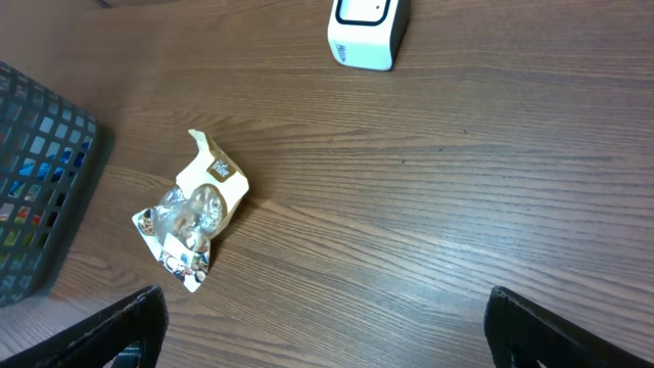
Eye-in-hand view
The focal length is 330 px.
**Question:** Depth reading at the point at <227, 15>?
[A] 1347 millimetres
[B] 920 millimetres
[C] 1974 millimetres
[D] 628 millimetres
**Answer:** D

**Question:** The point at <205, 26> and the point at <546, 59>: which of them is farther from the lens?
[A] the point at <205, 26>
[B] the point at <546, 59>
**Answer:** A

**Question:** Roughly how far is the point at <536, 348> from the point at <227, 15> in the actual scene?
[A] 467 millimetres
[B] 698 millimetres
[C] 1043 millimetres
[D] 1560 millimetres
**Answer:** B

